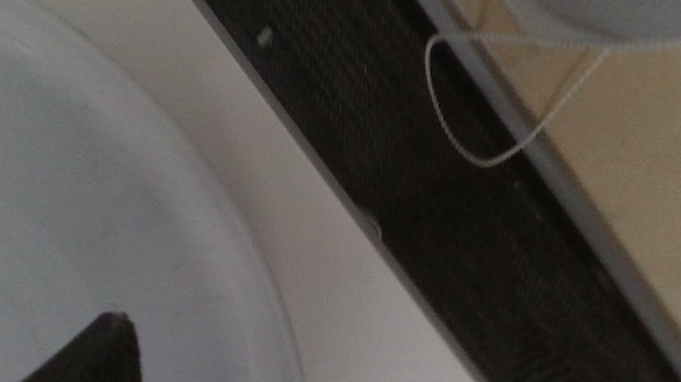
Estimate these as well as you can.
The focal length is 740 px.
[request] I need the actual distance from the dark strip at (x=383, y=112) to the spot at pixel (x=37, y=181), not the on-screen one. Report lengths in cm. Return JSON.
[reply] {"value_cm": 72.9}
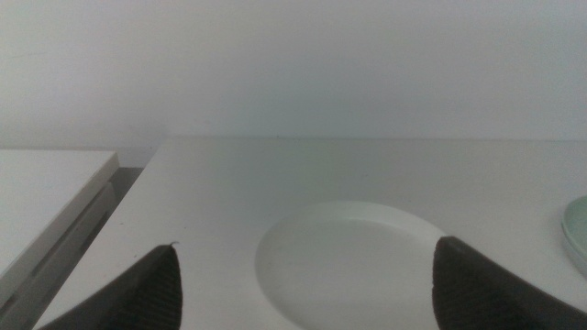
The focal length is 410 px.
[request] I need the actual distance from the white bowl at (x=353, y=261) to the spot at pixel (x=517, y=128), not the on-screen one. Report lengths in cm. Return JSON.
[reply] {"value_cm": 40.9}
